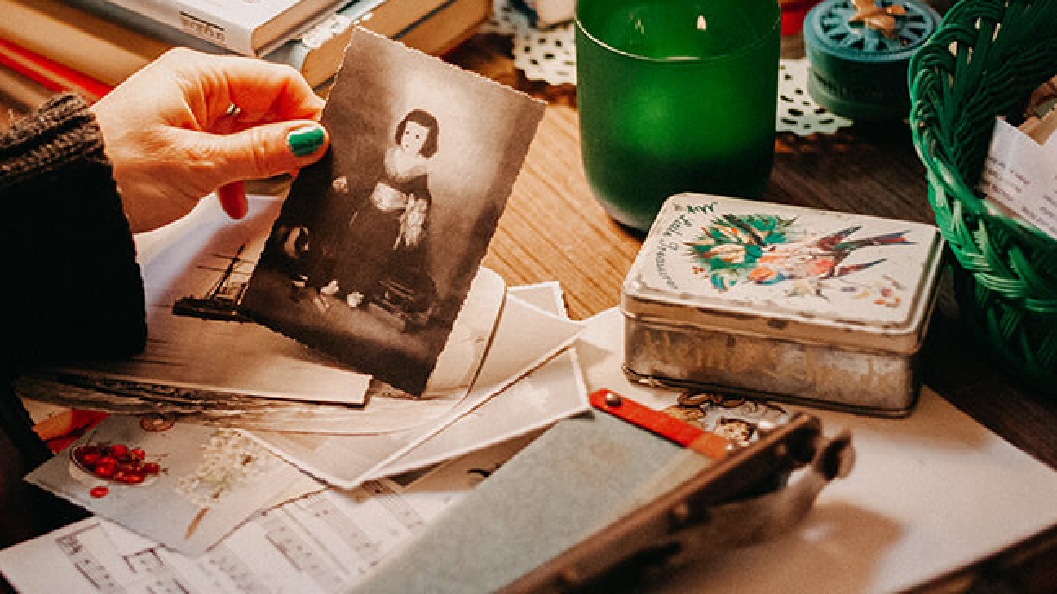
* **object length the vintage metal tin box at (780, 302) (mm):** 113
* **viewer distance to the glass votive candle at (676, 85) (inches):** 34.3
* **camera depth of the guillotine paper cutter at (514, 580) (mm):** 755
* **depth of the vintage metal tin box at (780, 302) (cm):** 81.2
